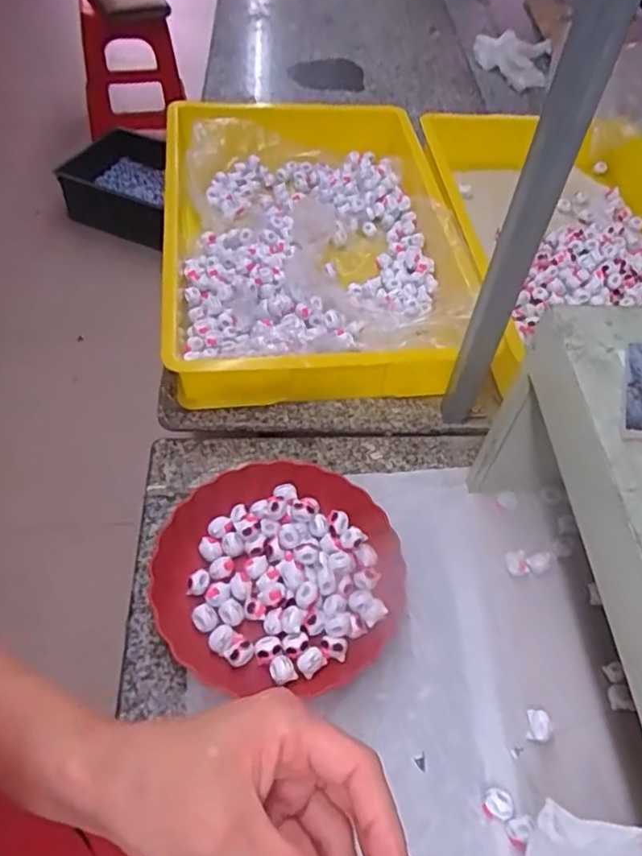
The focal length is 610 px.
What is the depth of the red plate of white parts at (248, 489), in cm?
63.4
